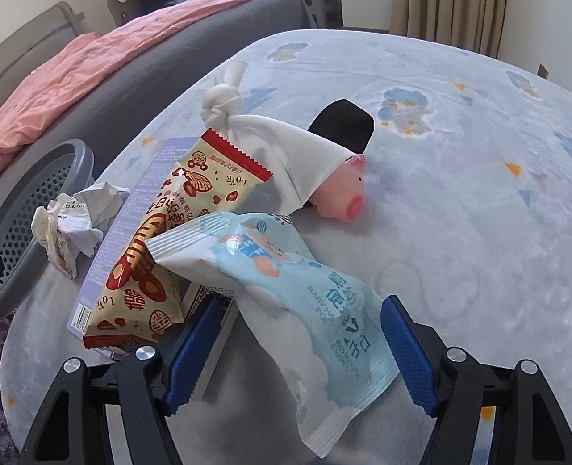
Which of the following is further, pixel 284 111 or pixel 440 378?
pixel 284 111

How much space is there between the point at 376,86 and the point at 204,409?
0.968 feet

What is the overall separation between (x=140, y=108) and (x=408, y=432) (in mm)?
601

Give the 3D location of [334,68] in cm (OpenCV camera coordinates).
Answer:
(5.3, -18.9, 27.2)

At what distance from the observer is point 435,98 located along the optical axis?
0.216 metres

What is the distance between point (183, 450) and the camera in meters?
0.097

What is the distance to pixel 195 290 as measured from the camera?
0.115m

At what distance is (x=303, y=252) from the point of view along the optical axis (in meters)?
0.125

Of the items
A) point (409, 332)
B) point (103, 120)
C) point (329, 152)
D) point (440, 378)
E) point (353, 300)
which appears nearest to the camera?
point (440, 378)

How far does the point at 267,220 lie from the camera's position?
0.378ft

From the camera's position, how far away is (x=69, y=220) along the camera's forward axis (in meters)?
0.149

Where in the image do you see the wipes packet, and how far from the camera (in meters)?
(301, 314), 0.088 meters

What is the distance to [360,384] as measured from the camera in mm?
96

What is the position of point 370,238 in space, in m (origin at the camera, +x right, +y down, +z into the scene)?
(0.047, 0.003, 0.147)

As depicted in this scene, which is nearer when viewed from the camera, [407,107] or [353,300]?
[353,300]

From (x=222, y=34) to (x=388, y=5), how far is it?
1396 millimetres

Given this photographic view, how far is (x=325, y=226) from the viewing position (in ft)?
0.512

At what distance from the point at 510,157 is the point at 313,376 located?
0.218m
